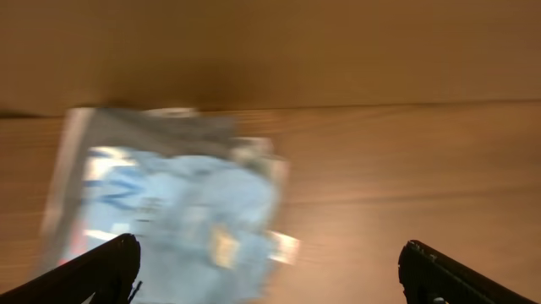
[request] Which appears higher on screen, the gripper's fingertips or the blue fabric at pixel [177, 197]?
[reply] The blue fabric at pixel [177, 197]
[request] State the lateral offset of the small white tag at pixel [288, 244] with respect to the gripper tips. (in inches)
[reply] Right 1.0 inches
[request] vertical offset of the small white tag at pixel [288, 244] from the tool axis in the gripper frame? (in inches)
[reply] Down 8.9 inches
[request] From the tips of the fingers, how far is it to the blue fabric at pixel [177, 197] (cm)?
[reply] 23.3 centimetres
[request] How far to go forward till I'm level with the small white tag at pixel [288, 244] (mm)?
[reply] 231 millimetres
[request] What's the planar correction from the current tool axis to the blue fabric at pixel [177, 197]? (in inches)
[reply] Left 4.1 inches, down 4.2 inches
